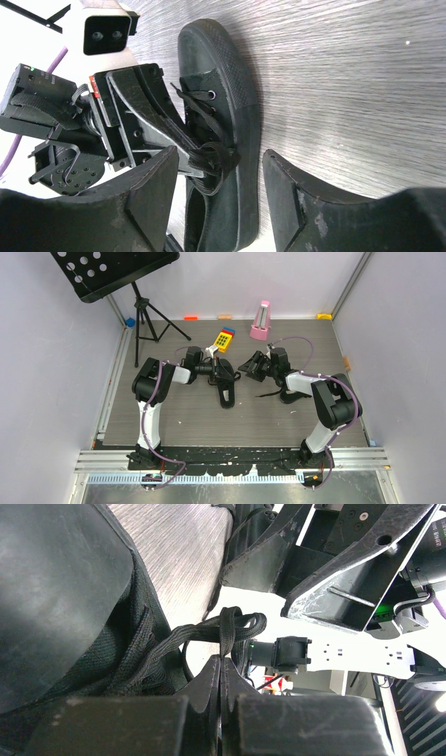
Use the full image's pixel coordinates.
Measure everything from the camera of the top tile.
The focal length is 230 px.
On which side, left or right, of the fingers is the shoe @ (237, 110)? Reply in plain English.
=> In the photo, the shoe @ (237, 110) is found to the right of the gripper.
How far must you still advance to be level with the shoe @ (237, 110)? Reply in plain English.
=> To be level with the shoe @ (237, 110), the gripper must still advance 0.056 metres.
